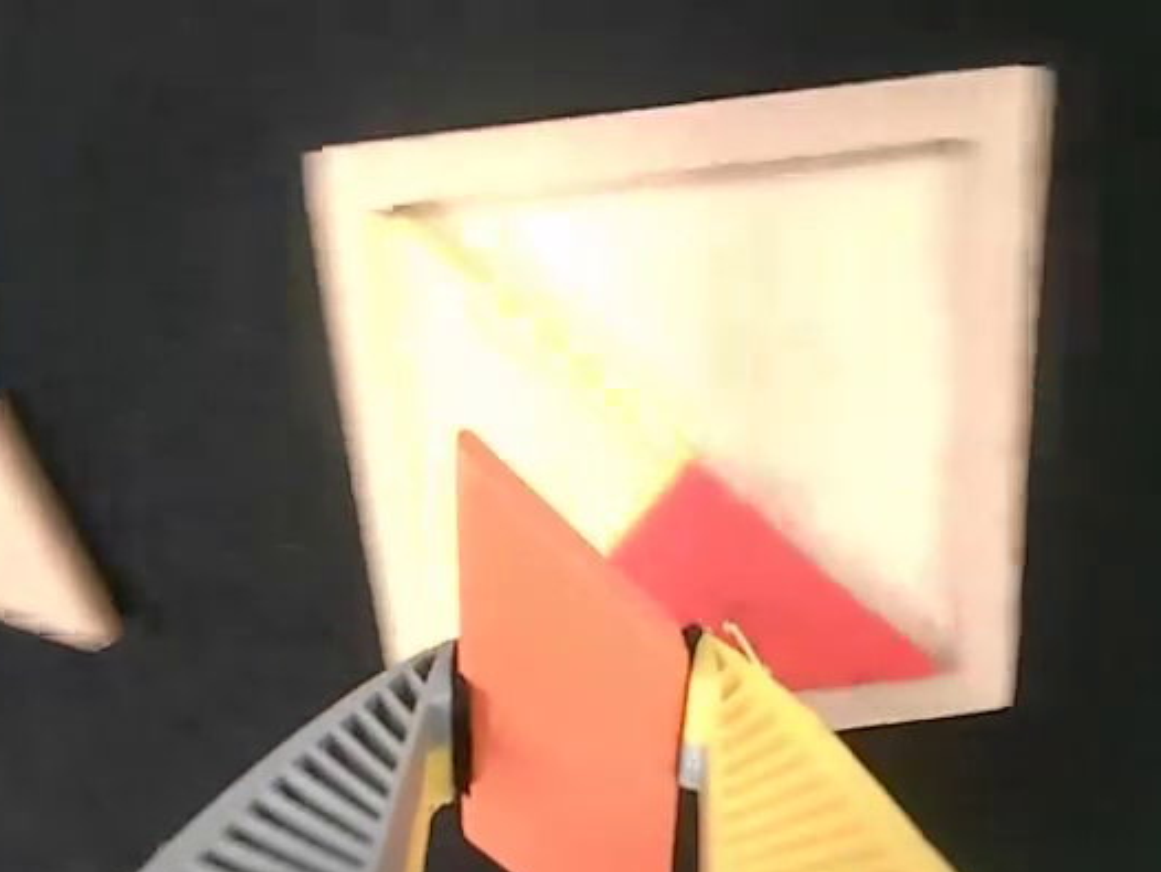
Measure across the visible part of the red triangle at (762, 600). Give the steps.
Real size ≈ 5.6 cm
Edges: (649, 508), (865, 684)
Apparent size = √((865 - 649)² + (684 - 508)²) = 279 px
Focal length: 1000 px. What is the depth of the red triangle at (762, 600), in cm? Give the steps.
Distance = focal length · real size / apparent size = 1000 · 5.6 / 279 = 20.1 cm
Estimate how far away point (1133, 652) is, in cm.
20.3
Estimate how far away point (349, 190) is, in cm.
16.9
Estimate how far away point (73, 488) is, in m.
0.188
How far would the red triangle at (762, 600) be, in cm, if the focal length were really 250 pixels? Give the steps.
Distance = focal length · real size / apparent size = 250 · 5.6 / 279 = 5.0 cm
